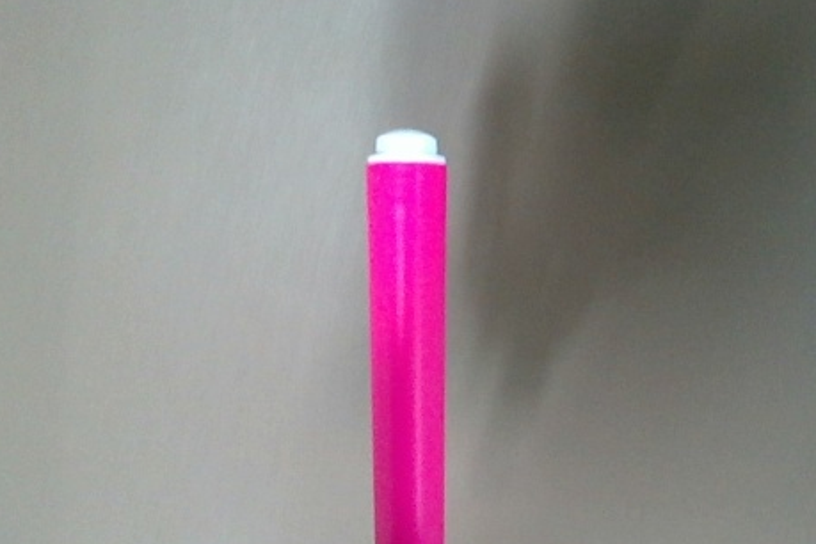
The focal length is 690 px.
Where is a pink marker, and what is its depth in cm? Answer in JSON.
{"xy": [404, 168], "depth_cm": 11.8}
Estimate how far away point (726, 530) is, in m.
0.26
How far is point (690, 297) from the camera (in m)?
0.22
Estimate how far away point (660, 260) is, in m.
0.22
